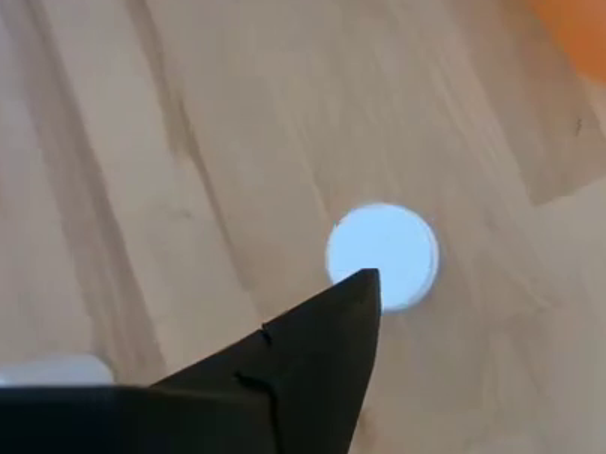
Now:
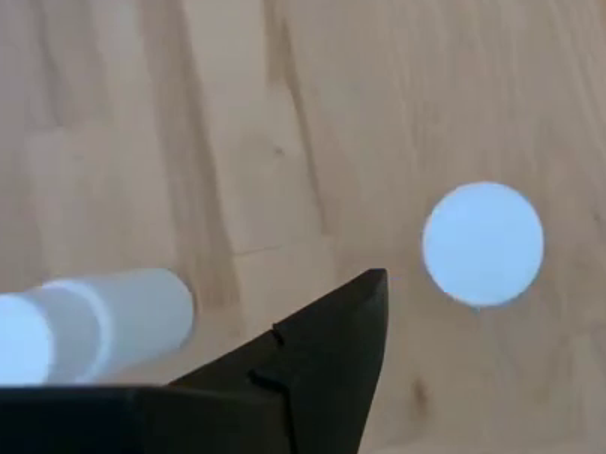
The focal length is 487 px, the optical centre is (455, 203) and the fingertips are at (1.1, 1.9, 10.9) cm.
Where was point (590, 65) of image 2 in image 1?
[460, 91]
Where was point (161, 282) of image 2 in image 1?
[79, 367]
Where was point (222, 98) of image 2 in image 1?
[124, 174]
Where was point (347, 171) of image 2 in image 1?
[256, 223]
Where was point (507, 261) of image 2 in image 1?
[401, 262]
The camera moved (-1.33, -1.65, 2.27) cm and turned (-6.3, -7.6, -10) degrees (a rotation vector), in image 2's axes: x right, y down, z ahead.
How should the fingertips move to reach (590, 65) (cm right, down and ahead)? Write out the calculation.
Same point in image 1: (460, 91)
Lens distortion: small
Without the rotation = (460, 91) rotated by (6.3, 7.6, 10) degrees = (551, 40)
Disparity in x = 551 − 590 = -39 px
Pixels from centre = 551 − 455 = 96 px
Depth = (focal length × move right − pixels from centre × move ahead) / disparity = (487 × (-1.33) − 96 × 2.27) / (-39) = (-647.71 − 217.92) / (-39) = -865.63 / (-39) = 22.2 cm
Right of the camera = (x − centre x) × depth / focal length = (590 − 455) × 22.2 / 487 = 6.2 cm
Down from the camera = (y − centre y) × depth / focal length = (65 − 203) × 22.2 / 487 = -6.3 cm
From the fingertips = (right, down, depth) − fingertips = (6.2, -6.3, 22.2) − (1.1, 1.9, 10.9) = (5.1, -8.2, 11.3) cm
Between the fingers? no
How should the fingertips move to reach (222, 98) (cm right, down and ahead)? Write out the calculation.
Same point in image 1: (124, 174)
Lens distortion: small
Without the rotation = (124, 174) rotated by (6.3, 7.6, 10) degrees = (220, 75)
Disparity in y = 75 − 98 = -23 px
Pixels from centre = 75 − 203 = -128 px
Depth = (focal length × move down − pixels from centre × move ahead) / disparity = (487 × (-1.65) − (-128) × 2.27) / (-23) = (-803.55 − (-290.56)) / (-23) = -512.99 / (-23) = 22.3 cm
Right of the camera = (x − centre x) × depth / focal length = (222 − 455) × 22.3 / 487 = -10.7 cm
Down from the camera = (y − centre y) × depth / focal length = (98 − 203) × 22.3 / 487 = -4.8 cm
From the fingertips = (right, down, depth) − fingertips = (-10.7, -4.8, 22.3) − (1.1, 1.9, 10.9) = (-11.8, -6.7, 11.4) cm
Between the fingers? no
